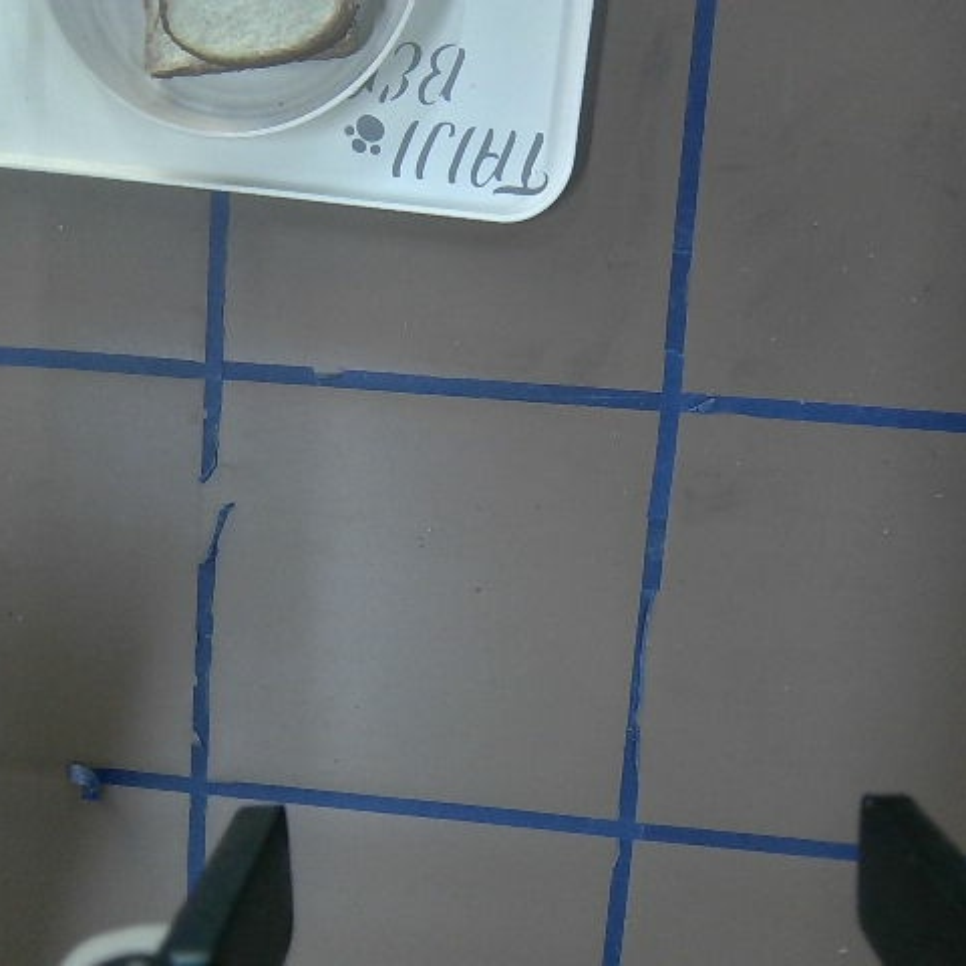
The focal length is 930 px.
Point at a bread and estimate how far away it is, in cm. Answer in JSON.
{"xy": [224, 31], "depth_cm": 44.6}
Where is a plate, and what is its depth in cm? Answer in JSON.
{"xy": [274, 99], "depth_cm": 48.4}
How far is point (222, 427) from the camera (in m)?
0.508
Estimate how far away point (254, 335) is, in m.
0.501
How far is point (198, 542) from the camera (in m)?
0.517
